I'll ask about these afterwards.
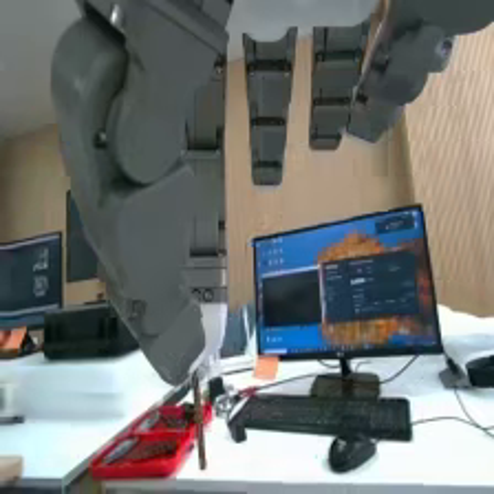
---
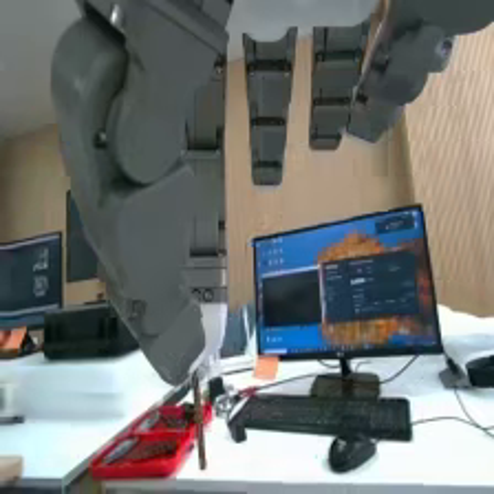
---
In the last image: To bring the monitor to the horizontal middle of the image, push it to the left.
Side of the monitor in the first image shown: right.
